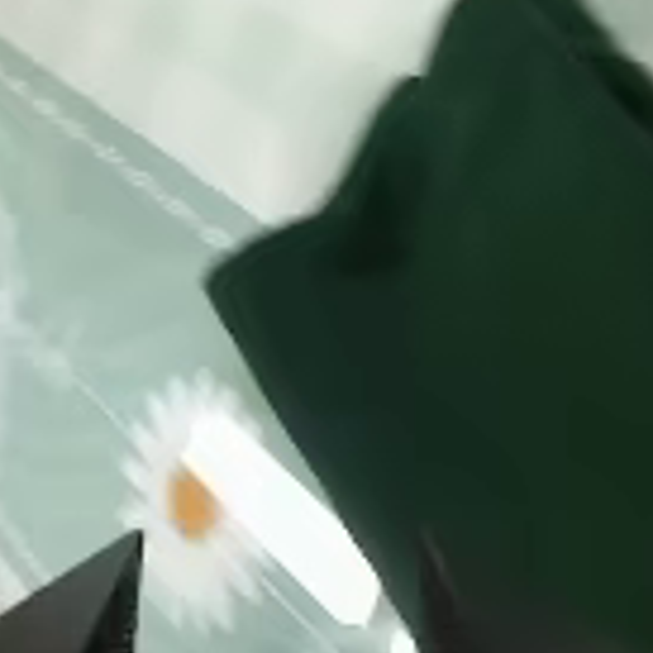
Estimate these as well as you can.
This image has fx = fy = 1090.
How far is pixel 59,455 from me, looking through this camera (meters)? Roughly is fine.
0.59m.
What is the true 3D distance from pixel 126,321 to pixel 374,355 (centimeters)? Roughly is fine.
18cm.
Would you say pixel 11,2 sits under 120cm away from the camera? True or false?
True.
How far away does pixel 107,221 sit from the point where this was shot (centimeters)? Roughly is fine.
55cm.
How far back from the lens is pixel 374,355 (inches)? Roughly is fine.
16in.
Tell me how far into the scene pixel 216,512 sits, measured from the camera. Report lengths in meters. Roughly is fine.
0.49m.
